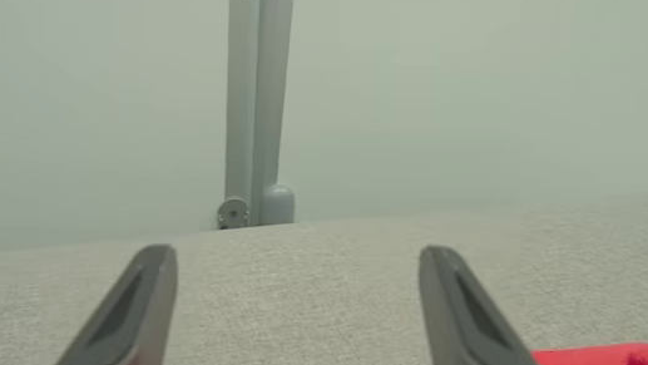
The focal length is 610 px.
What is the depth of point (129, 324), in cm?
8.6
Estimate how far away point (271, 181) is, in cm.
72.3
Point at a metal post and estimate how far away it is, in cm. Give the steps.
Pixel: (260, 15)
Endpoints: (229, 13), (291, 16)
Size in pixels = √((291 - 229)² + (16 - 13)²) = 62 px
Real size ≈ 6.6 cm
Distance from the camera = focal length · real size / size in pixels = 610 · 6.6 / 62 = 64.9 cm
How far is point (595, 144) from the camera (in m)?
0.84
